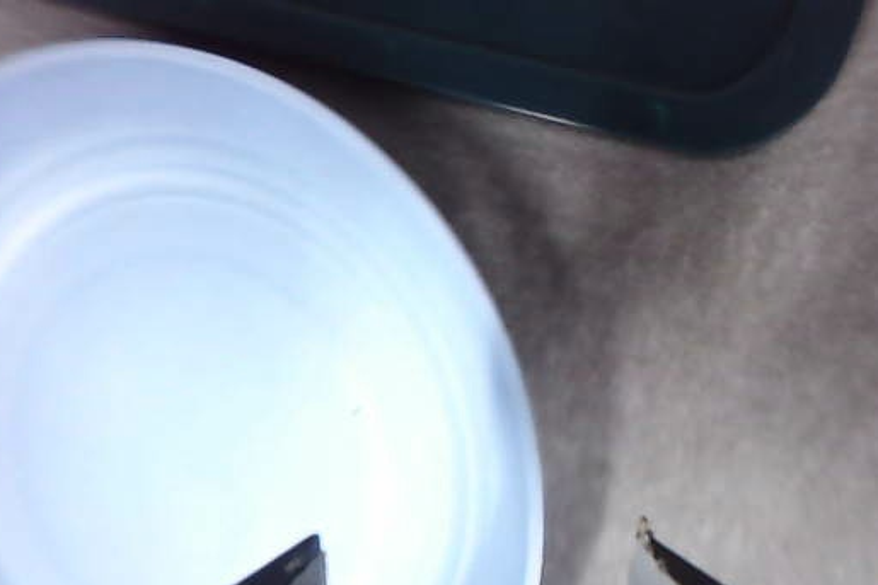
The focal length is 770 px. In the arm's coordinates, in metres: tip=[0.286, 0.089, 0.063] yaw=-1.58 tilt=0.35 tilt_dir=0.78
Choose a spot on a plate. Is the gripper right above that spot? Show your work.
Plate: at (213, 341)
Where the gripper would land: (528, 495)
Error right in the picture ≈ -0.083 m
Error up in the picture ≈ 0.033 m
Picture right, in the arm's axes = (cos(yaw), sin(yaw)) = (cos(-1.58), sin(-1.58)) = (-0.009, -1.000)
Picture up, in the arm's axes = (-sin(yaw), cos(yaw)) = (1.000, -0.009)
Move = error right × picture right + error up × picture up = -0.083 × (-0.009, -1.000) + 0.033 × (1.000, -0.009) = (0.034, 0.083) m
Target = tip + move = (0.286, 0.089) + (0.034, 0.083) = (0.320, 0.172) m
Distance to move = √(0.034² + 0.083²) = 0.090 m
Lined up (within 0.02 m)? 0.090 ≥ 0.02, so no
